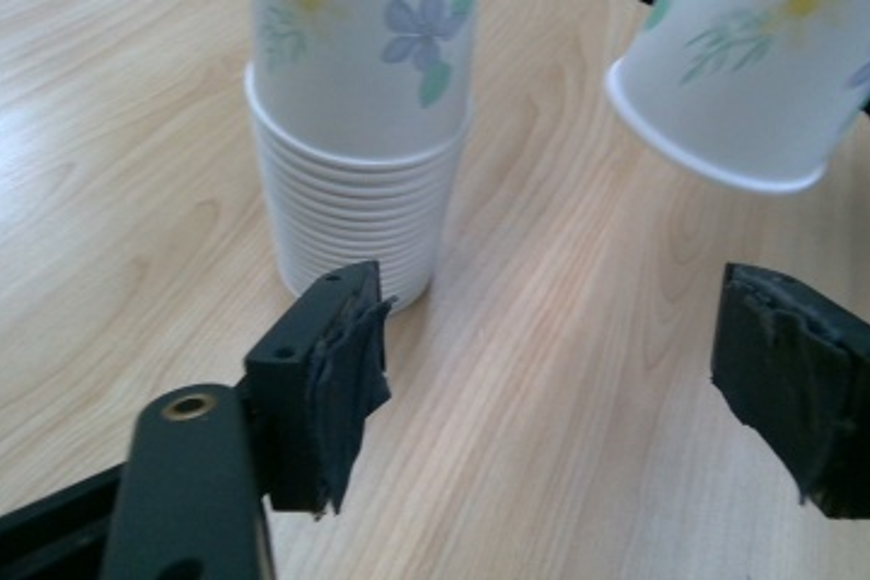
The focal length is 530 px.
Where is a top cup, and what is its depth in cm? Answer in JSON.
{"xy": [361, 71], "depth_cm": 13.5}
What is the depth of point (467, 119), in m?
0.178
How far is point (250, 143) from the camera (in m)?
0.273
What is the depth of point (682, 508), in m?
0.219
